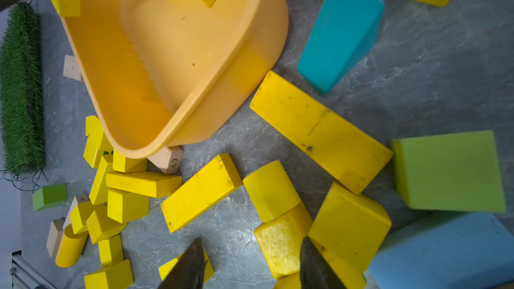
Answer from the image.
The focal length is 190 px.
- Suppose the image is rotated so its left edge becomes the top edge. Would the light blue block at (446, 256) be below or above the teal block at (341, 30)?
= below
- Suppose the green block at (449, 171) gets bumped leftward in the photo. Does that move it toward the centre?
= yes
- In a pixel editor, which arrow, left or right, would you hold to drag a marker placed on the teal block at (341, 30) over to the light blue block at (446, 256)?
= right
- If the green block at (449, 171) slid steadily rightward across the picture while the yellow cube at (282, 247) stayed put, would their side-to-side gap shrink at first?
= no
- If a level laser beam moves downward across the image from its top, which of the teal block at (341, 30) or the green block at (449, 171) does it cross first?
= the teal block
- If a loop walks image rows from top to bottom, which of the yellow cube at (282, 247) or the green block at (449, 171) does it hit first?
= the green block
